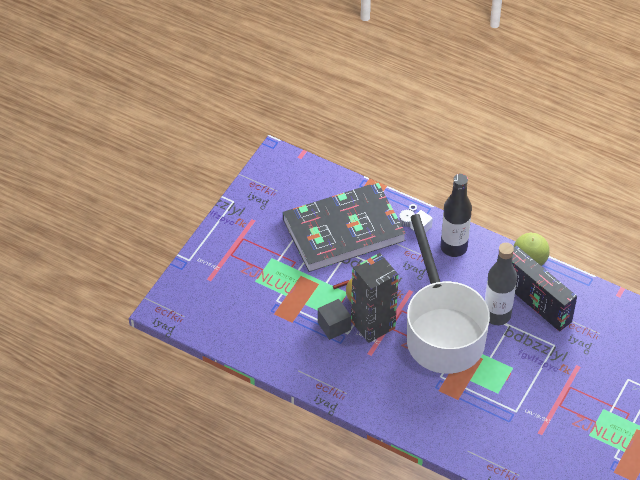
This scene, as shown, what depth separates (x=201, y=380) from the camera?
4579mm

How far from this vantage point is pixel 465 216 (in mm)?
3845

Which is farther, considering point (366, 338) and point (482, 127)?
point (482, 127)

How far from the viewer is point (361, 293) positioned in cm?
371.7

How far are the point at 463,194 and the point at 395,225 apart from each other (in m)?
0.221

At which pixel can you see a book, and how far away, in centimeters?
(343, 226), 396.8 centimeters

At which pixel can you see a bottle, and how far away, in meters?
(456, 219), 3.847 meters

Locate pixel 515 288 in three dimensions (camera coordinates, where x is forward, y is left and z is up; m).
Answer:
(3.778, -0.407, -0.101)

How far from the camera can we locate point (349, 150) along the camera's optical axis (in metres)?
5.039

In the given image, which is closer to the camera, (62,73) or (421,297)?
(421,297)

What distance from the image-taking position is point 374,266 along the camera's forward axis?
3695 millimetres

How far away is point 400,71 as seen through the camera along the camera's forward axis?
5219 mm

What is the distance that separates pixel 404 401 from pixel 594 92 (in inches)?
68.35

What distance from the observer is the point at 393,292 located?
372.4 cm

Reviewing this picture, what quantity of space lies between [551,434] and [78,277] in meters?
1.581

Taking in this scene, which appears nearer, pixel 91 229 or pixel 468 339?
pixel 468 339

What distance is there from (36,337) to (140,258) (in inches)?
14.04

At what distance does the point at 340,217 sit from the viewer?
3983 mm

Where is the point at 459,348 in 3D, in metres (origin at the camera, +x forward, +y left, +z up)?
(3.694, -0.284, -0.221)
